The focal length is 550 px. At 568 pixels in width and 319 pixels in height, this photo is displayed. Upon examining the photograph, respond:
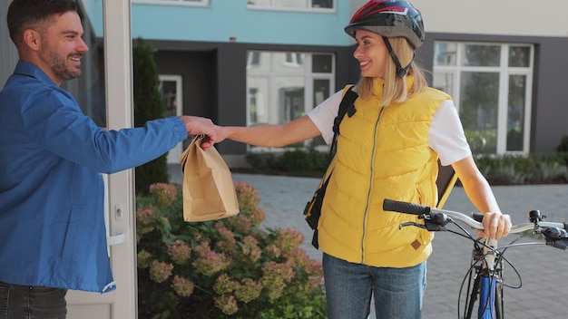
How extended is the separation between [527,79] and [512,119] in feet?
4.22

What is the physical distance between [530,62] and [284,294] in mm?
15623

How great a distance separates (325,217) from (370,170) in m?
0.32

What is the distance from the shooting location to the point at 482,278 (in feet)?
6.59

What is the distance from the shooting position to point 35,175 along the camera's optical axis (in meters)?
1.82

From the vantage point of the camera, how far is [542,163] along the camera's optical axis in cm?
1436

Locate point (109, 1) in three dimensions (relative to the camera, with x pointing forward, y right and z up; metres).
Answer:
(2.53, -0.80, 0.73)

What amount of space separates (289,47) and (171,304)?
13760mm

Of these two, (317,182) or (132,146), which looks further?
(317,182)

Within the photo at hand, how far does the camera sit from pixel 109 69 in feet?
8.35

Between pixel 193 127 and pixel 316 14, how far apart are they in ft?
49.8

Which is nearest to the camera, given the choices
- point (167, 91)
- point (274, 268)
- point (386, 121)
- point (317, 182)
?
point (386, 121)

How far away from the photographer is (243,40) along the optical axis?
1638cm

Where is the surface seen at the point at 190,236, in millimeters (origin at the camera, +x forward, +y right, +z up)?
(3893, -656, -541)

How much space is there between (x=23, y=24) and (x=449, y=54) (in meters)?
16.0

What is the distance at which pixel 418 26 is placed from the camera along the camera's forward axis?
7.46 feet

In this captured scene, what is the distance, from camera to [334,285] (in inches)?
94.9

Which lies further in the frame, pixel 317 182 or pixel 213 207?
pixel 317 182

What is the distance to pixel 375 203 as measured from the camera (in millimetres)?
2229

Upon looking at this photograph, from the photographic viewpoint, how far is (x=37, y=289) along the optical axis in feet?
6.15

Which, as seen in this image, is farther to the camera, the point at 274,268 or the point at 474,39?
the point at 474,39

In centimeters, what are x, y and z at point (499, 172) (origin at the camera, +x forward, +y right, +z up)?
(1388, 542, -33)

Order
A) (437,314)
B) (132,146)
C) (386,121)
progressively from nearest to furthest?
(132,146) → (386,121) → (437,314)
